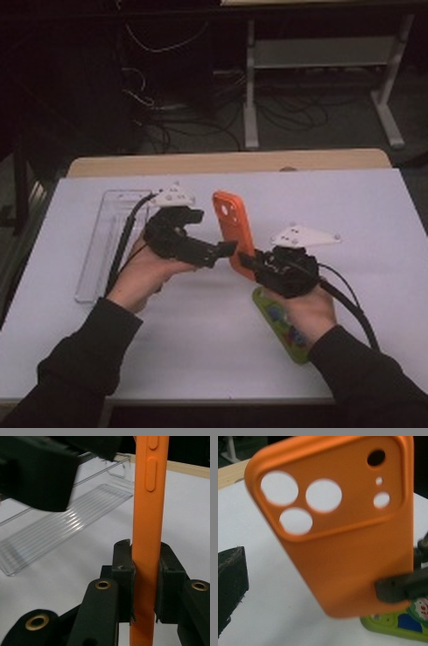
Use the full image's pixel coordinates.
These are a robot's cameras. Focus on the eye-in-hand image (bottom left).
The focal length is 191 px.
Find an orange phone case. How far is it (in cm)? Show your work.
Pixel: (150, 518)
Opposite edges: (132, 540), (160, 541)
Span in pixels = √((160 - 132)² + (541 - 540)²) = 28 px
Physical span ≈ 1.1 cm
Distance from the camera = focal length · physical span / span in pixels = 191 · 1.1 / 28 = 7.5 cm
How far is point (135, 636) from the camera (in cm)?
9.1
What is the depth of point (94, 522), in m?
0.317
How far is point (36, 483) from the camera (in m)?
0.062
